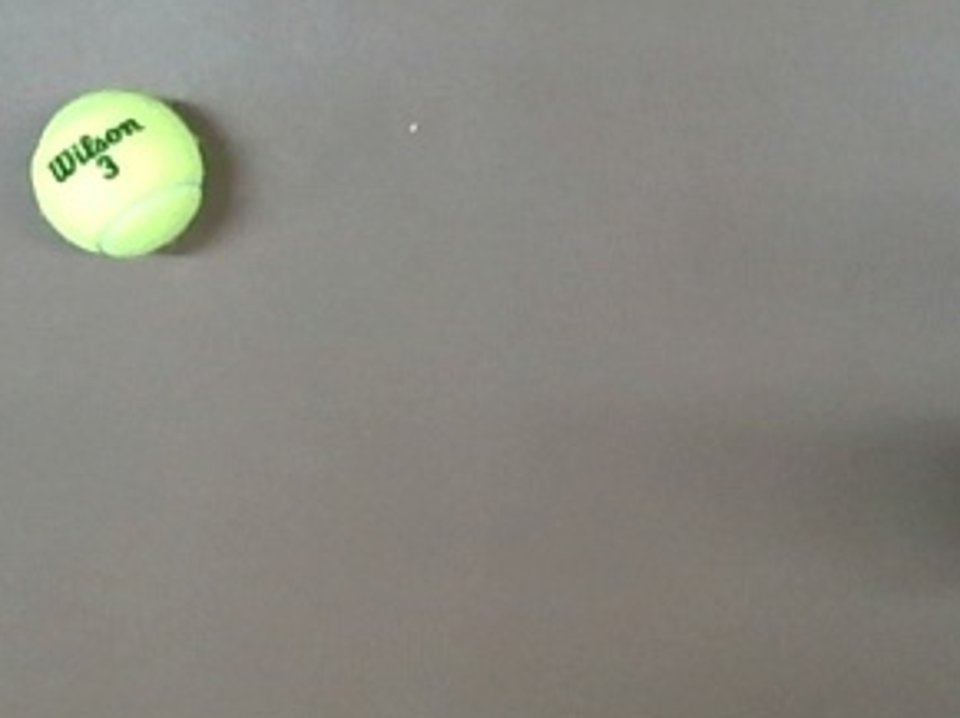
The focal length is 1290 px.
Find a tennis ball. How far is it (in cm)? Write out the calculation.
Position in the image: (114, 163)
Edge pixels: (37, 146), (200, 200)
Apparent span = √((200 − 37)² + (200 − 146)²) = 172 px
Actual span ≈ 6.8 cm
Distance from the camera = focal length × actual span ÷ apparent span = 1290 × 6.8 ÷ 172 = 51.0 cm
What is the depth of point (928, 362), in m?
0.559
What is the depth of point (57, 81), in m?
0.563
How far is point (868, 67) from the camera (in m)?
0.541
